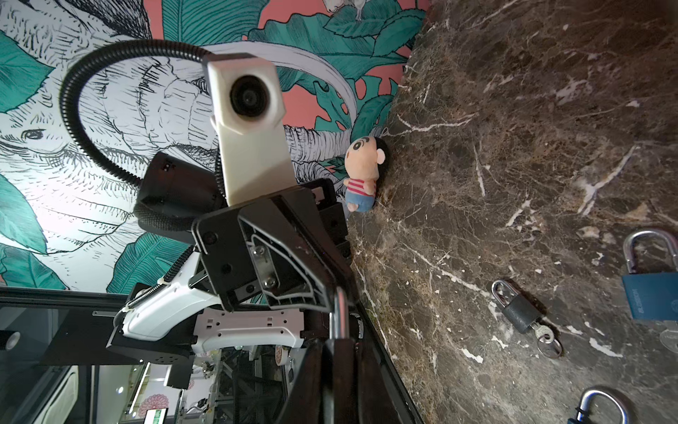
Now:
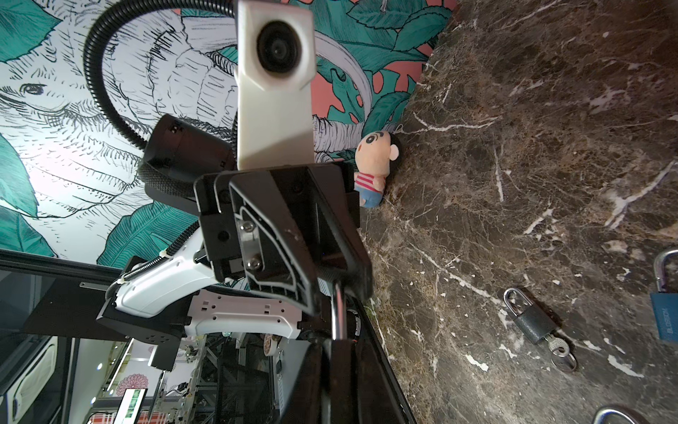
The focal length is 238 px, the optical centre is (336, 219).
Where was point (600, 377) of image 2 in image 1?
[584, 360]
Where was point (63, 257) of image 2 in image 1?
[74, 289]
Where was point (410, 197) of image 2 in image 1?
[400, 198]
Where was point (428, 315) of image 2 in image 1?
[425, 312]
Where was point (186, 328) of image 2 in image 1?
[193, 346]
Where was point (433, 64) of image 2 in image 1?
[412, 66]
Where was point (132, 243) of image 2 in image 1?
[138, 269]
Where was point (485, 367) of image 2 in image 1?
[480, 359]
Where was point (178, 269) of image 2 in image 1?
[176, 294]
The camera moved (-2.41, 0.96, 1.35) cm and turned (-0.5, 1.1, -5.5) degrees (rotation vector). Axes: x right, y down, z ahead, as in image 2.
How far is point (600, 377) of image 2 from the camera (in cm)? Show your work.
In image 1: (584, 360)
Lens distortion: small, but non-square pixels can throw off triangulation
Estimated depth ≈ 22.0 cm
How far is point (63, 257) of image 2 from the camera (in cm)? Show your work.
In image 1: (74, 289)
Lens distortion: small
Without the rotation = (74, 289) rotated by (0.5, -1.1, 5.5) degrees = (59, 262)
Shift in y = 262 - 257 = 5 px, too small to triangulate
Estimated depth ≈ 60.6 cm
